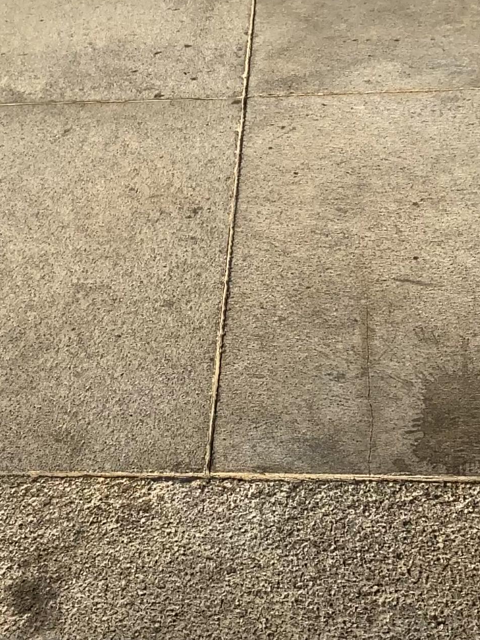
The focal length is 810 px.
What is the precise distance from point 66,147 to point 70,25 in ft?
3.18

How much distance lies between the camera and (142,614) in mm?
1076

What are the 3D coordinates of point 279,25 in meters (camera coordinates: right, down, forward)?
(0.14, -1.01, 2.76)

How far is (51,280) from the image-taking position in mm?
1671

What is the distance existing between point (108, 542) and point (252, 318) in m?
0.54

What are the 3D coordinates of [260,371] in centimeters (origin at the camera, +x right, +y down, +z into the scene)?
(4, 9, 143)

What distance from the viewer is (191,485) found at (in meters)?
1.25

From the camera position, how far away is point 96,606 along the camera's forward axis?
1087 mm

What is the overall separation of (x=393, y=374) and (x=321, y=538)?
0.36 meters

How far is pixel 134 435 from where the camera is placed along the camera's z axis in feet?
4.34

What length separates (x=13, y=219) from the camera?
186cm

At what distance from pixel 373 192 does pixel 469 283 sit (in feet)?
1.27

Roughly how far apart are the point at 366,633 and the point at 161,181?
1.24 meters

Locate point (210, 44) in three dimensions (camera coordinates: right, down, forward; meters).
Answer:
(-0.10, -0.91, 2.66)

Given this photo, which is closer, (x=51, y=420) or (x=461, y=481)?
(x=461, y=481)

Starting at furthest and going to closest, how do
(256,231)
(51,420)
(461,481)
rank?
(256,231), (51,420), (461,481)

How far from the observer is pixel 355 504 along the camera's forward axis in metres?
1.20

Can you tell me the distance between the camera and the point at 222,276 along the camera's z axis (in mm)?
1654

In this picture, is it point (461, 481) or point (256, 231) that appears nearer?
point (461, 481)

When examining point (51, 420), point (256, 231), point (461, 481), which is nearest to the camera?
point (461, 481)

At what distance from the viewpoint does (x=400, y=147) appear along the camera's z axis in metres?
2.04

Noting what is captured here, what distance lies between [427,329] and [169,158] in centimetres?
88
